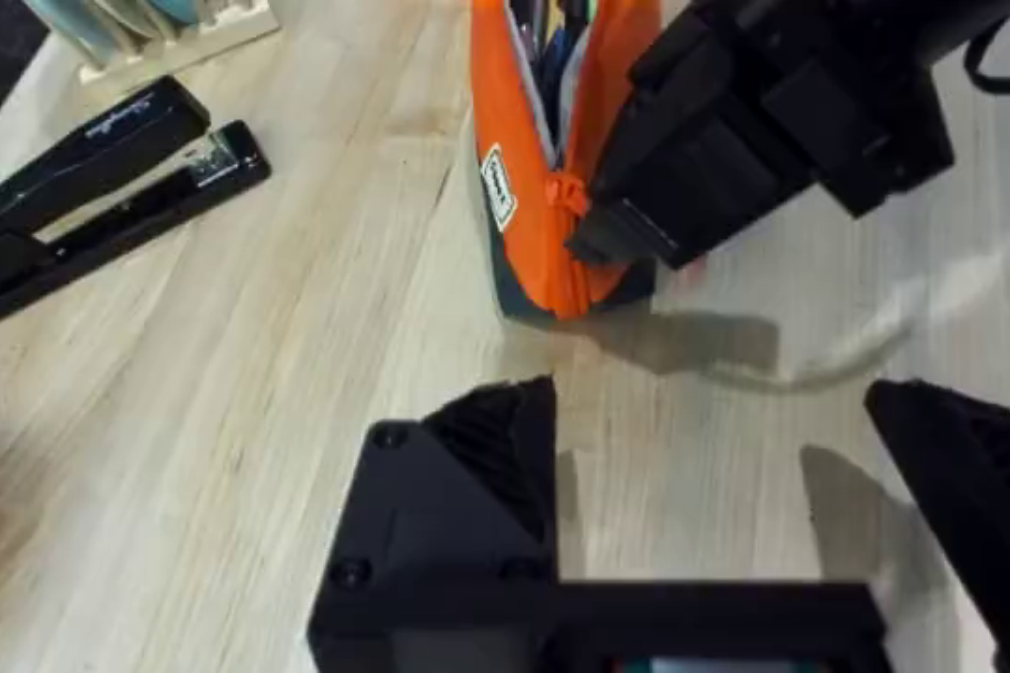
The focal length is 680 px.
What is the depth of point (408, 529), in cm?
13.5
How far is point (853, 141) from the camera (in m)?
0.16
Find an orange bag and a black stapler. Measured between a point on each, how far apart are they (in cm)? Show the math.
Orange bag: at (535, 176), depth ≈ 27.1 cm
Black stapler: at (21, 268), depth ≈ 36.7 cm
Gap in the image plane ≈ 28.2 cm
Depth gap = 36.7 - 27.1 = 9.6 cm
Straight-line distance = sqrt(gap in the image plane^2 + depth gap^2) = sqrt(28.2^2 + 9.6^2) = 29.8 cm
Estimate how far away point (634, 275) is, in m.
0.32
